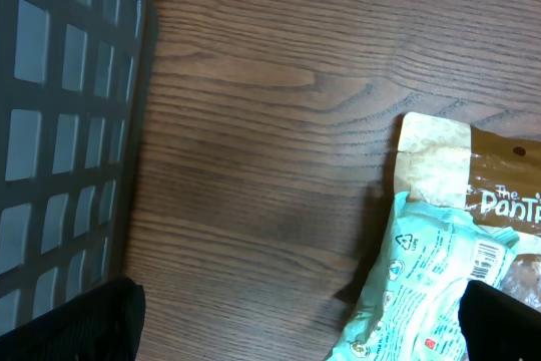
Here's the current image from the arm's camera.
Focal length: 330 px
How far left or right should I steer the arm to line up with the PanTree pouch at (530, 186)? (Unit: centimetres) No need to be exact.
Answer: right 14 centimetres
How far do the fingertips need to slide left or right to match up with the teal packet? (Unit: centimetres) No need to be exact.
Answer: right 8 centimetres
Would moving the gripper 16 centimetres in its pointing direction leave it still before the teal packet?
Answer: no
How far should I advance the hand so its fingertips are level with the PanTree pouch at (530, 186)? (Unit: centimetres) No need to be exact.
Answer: 10 centimetres
